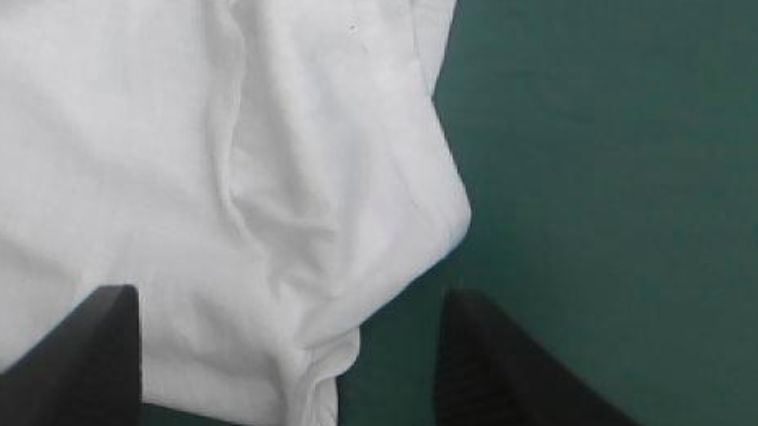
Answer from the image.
Q: how far do I still have to push forward to be even with the white cloth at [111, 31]
A) 0.726 m B) 0.372 m C) 0.098 m D) 0.190 m
A: D
Q: For a straight-on approach to the white cloth, what lateral and vertical repositioning does the gripper need first?
A) left 0.064 m / up 0.003 m B) right 0.064 m / up 0.003 m
A: A
